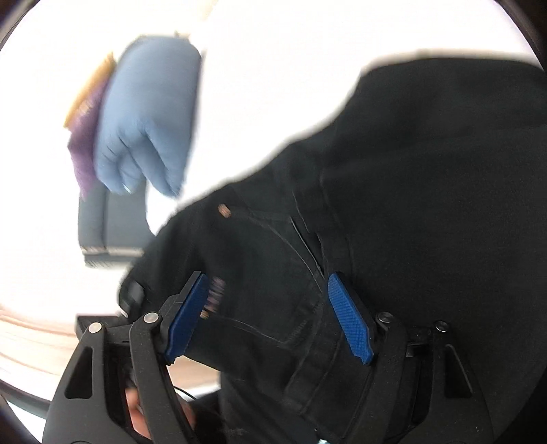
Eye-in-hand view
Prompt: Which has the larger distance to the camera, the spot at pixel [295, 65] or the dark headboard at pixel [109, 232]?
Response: The dark headboard at pixel [109, 232]

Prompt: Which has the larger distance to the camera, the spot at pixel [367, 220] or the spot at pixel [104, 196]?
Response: The spot at pixel [104, 196]

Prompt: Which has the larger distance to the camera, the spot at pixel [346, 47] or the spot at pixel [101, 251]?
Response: The spot at pixel [101, 251]

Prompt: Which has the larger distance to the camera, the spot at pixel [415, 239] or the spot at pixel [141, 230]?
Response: The spot at pixel [141, 230]

